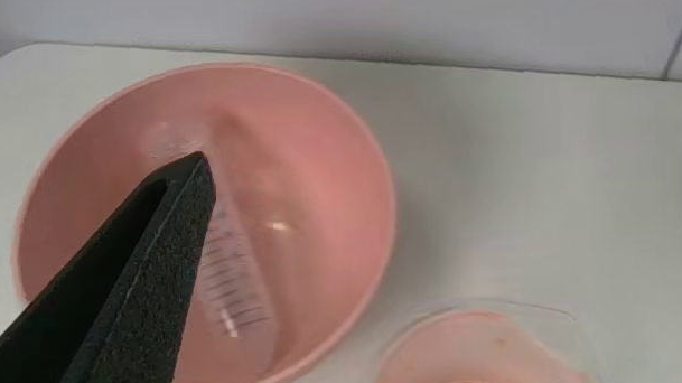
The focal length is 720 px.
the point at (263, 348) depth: 13 inches.
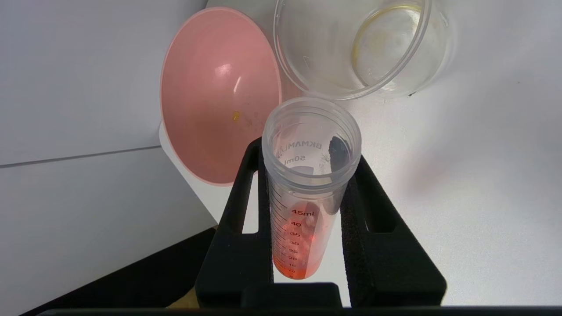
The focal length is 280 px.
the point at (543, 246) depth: 7 inches.
